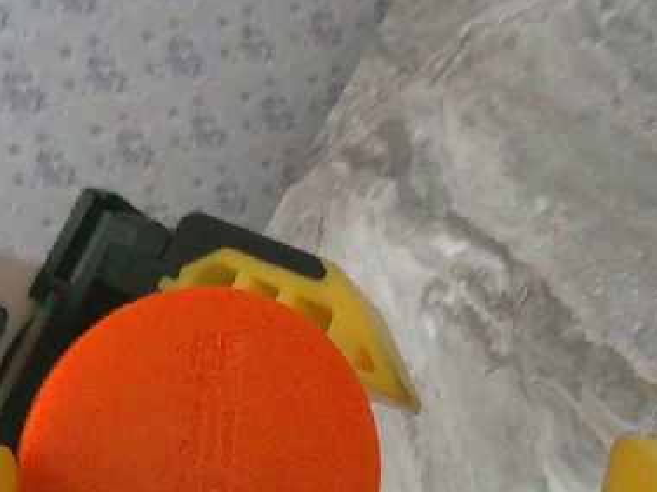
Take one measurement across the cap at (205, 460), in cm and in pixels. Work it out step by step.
Real span ≈ 4.9 cm
Endpoints: (18, 460), (379, 460)
Apparent span = 379 - 18 = 361 px
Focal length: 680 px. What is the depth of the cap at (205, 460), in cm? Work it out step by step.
Distance = focal length * real span / apparent span = 680 * 4.9 / 361 = 9.2 cm
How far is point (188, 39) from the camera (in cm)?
75.2
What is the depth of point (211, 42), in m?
0.762
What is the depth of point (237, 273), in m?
0.190
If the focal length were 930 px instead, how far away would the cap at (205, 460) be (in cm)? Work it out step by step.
Distance = focal length * real span / apparent span = 930 * 4.9 / 361 = 12.6 cm
